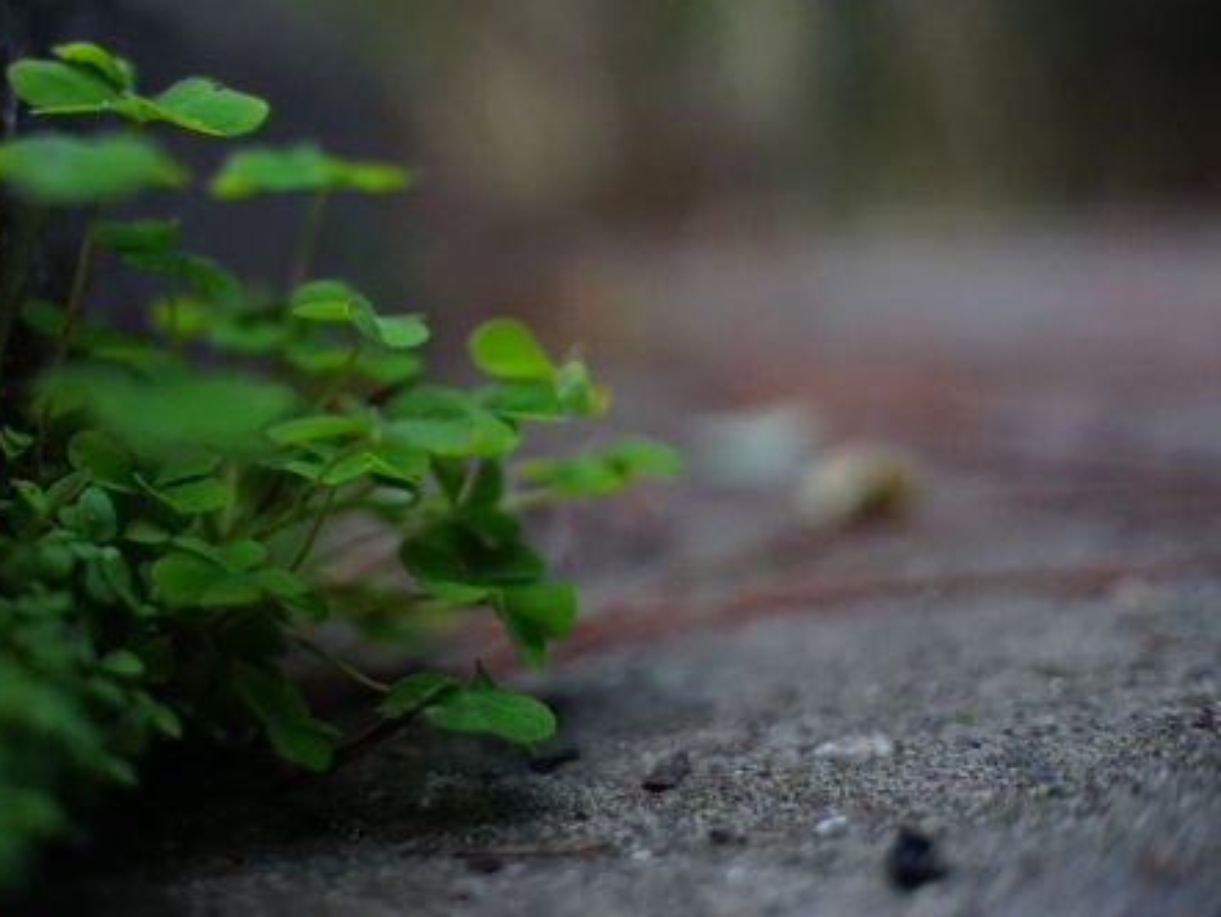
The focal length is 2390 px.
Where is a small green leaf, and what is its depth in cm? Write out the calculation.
Position in the image: (169, 407)
Edges: (37, 393), (283, 415)
Apparent size = sqrt((283 - 37)**2 + (415 - 393)**2) = 247 px
Real size ~ 1.7 cm
Distance = focal length * real size / apparent size = 2390 * 1.7 / 247 = 16.4 cm
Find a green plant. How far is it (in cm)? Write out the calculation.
Position in the image: (255, 457)
Edges: (12, 70), (526, 744)
Apparent size = sqrt((526 - 12)**2 + (744 - 70)**2) = 848 px
Real size ~ 7.3 cm
Distance = focal length * real size / apparent size = 2390 * 7.3 / 848 = 20.6 cm
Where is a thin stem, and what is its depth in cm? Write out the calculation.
Position in the image: (78, 283)
Edges: (59, 360), (98, 203)
Apparent size = sqrt((98 - 59)**2 + (360 - 203)**2) = 162 px
Real size ~ 1.4 cm
Distance = focal length * real size / apparent size = 2390 * 1.4 / 162 = 20.7 cm
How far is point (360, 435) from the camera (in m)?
0.204
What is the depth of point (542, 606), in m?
0.213
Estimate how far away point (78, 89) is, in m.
0.201
